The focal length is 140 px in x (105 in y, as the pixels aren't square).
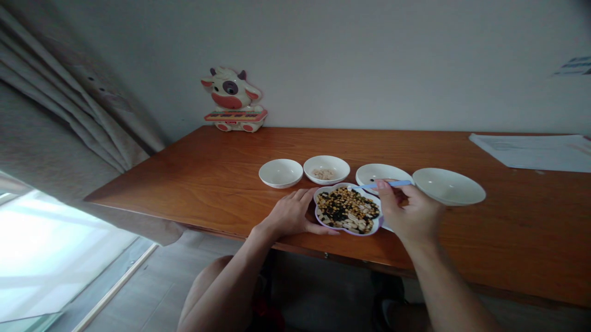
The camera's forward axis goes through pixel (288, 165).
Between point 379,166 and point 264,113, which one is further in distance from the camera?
point 264,113

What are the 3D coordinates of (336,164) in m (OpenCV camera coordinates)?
(0.136, -0.004, 0.402)

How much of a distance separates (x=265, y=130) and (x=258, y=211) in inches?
20.39

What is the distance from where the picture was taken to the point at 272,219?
28.5cm

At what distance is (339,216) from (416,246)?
124 millimetres

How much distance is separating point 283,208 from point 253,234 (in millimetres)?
84

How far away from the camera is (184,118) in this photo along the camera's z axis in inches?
30.87

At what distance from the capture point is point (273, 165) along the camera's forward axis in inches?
15.82

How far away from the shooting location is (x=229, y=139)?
2.262 feet

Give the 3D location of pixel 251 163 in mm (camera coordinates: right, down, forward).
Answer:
(-130, -10, 515)

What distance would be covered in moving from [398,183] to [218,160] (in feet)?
1.799

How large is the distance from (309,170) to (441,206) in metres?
0.266

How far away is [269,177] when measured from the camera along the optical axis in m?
0.389

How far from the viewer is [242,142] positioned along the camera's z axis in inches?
25.56

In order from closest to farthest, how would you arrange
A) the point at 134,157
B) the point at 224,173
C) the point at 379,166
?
1. the point at 379,166
2. the point at 224,173
3. the point at 134,157

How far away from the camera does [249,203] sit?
37.8 centimetres

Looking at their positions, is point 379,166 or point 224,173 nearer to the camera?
point 379,166

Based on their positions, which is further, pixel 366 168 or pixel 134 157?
pixel 134 157

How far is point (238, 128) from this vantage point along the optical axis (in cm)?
69.6

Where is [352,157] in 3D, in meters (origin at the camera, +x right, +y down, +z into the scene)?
(0.220, -0.035, 0.484)

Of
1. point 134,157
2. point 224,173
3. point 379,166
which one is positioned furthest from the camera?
point 134,157

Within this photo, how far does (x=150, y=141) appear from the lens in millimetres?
587

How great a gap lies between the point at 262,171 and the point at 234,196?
12.6 cm
